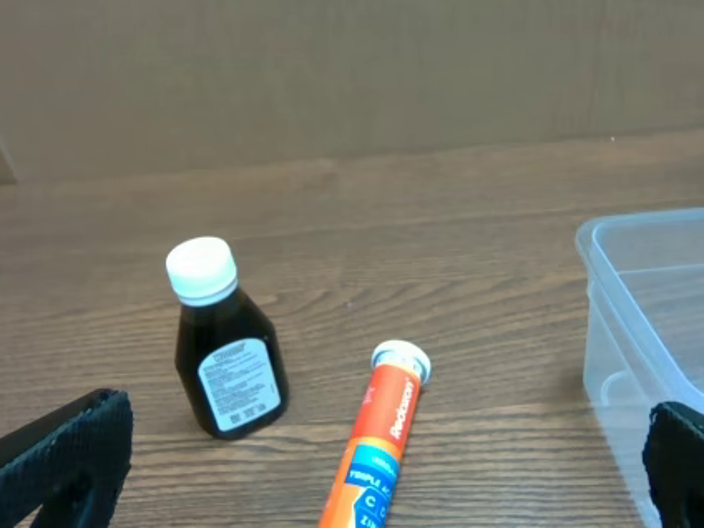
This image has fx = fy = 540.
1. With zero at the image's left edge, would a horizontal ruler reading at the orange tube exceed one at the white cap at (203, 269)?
Yes
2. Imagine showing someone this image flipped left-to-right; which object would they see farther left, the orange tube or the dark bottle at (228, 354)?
The orange tube
